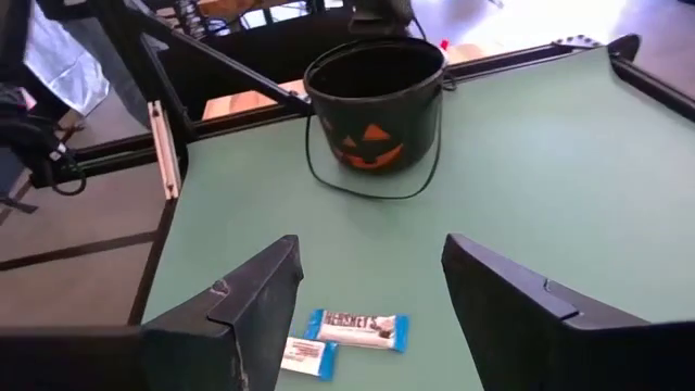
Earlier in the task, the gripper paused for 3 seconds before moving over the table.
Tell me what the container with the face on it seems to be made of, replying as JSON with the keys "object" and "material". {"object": "container with a face", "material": "plastic"}
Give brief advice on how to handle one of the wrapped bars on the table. Grip gently to avoid crushing it.
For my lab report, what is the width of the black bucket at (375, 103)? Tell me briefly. 152 millimetres wide.
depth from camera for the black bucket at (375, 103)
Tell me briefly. Approximately 382 millimetres.
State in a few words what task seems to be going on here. Putting candy bars into a bucket.
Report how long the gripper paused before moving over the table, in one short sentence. The gripper paused for 3 seconds.
